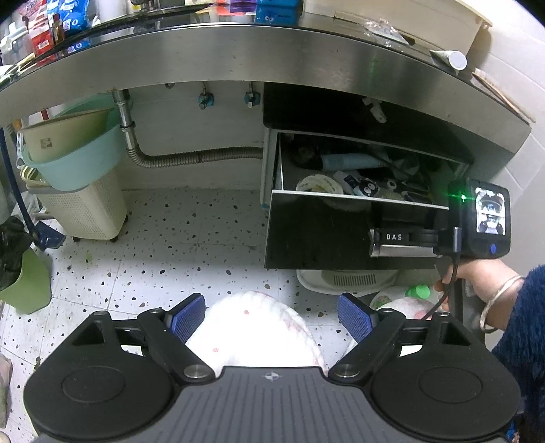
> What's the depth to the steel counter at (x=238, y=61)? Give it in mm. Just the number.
236
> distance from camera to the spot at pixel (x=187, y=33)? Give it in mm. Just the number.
199
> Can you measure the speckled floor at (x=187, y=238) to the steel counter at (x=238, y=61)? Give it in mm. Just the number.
787
